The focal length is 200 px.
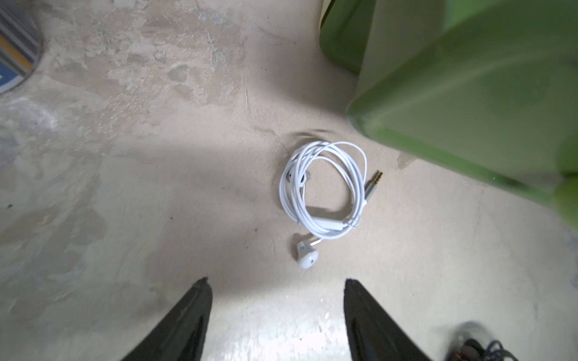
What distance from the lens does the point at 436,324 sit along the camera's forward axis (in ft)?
0.525

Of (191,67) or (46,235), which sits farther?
(191,67)

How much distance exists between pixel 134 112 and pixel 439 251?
0.254m

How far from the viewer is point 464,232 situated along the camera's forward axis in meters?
0.183

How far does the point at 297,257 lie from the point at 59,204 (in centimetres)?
14.3

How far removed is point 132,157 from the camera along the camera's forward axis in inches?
4.93

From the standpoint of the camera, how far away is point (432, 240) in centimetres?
17.2

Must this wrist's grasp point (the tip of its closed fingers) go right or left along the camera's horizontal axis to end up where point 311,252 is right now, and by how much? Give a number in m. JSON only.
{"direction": "right", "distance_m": 0.020}

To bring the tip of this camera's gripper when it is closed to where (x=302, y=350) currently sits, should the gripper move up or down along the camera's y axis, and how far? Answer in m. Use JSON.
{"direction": "down", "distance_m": 0.056}

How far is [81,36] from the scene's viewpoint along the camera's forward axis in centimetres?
12.9

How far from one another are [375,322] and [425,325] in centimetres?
13.0

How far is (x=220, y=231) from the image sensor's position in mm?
131

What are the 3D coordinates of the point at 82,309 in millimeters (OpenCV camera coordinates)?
(-105, 67, 107)

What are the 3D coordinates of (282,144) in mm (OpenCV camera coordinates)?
(2, -22, 152)

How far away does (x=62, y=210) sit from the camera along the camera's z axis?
0.112 m

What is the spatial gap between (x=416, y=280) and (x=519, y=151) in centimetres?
12.9

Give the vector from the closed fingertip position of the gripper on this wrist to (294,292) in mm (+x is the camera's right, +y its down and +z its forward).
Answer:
(10, 23, 41)

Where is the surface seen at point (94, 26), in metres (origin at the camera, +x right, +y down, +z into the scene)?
(-0.122, -0.092, 0.132)

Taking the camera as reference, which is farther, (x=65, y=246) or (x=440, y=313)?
(x=440, y=313)

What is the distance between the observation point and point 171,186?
0.128 meters

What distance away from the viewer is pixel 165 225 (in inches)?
4.86

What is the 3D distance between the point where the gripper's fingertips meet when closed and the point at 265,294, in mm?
43

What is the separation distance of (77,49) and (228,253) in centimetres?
15.4

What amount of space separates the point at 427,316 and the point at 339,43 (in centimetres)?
20.9

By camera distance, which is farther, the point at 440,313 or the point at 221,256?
the point at 440,313
